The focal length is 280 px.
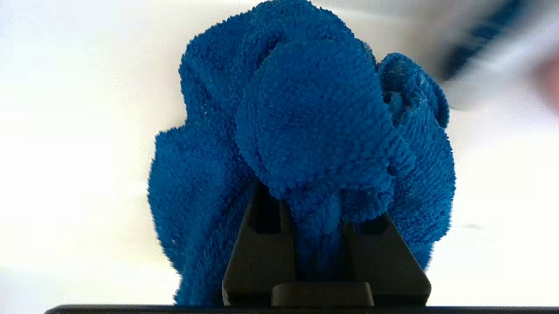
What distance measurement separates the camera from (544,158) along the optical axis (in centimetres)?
16.2

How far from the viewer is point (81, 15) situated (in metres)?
0.155

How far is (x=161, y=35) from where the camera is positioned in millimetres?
157

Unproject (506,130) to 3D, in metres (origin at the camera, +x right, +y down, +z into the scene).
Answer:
(0.134, -0.018, 0.165)

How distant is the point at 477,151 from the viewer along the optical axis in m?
0.159

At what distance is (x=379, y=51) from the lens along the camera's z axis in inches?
6.89

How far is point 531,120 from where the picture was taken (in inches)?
6.65

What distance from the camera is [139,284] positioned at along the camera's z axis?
19.7 cm

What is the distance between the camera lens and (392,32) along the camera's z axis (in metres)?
0.176

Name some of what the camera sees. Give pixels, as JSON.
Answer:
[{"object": "towel", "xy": [305, 122]}]

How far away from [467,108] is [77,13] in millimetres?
230

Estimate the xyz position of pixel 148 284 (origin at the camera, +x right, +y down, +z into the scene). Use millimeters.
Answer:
(-92, 88, 199)
